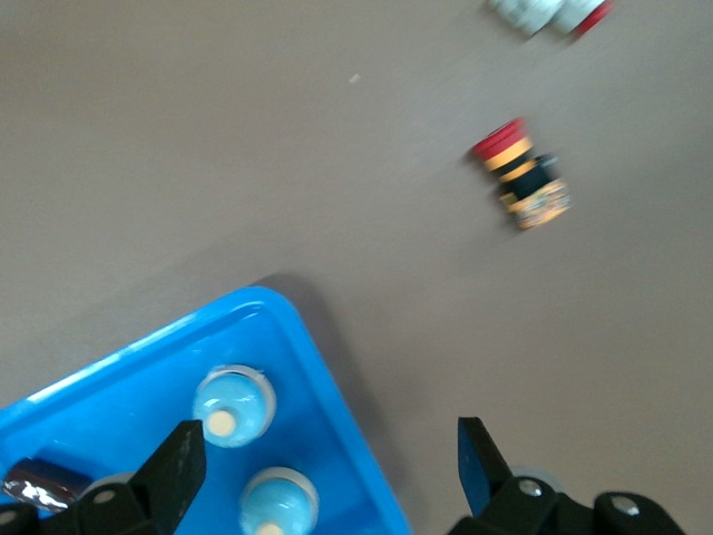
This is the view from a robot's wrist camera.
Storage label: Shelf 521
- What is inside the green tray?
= The tray is blue, not green; it holds small bottle-like items.
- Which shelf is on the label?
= Shelf 521
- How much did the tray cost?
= Can't tell from the photo.
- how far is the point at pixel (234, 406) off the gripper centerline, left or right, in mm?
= left by 83
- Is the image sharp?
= It is somewhat soft and slightly blurry, though the main objects are still clear.
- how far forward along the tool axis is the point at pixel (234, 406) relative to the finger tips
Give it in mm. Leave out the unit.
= 161
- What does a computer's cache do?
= It keeps frequently used data close at hand so it can be accessed faster.
